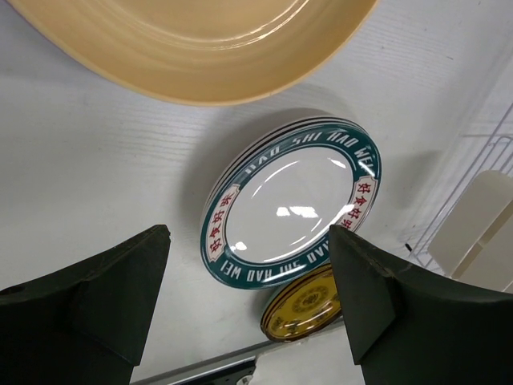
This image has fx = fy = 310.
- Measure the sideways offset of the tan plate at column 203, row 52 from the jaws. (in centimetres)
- Left: 2.5 cm
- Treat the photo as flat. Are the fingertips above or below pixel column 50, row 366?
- Above
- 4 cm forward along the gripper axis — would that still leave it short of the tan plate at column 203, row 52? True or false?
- True
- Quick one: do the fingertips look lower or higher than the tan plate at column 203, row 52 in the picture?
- Lower
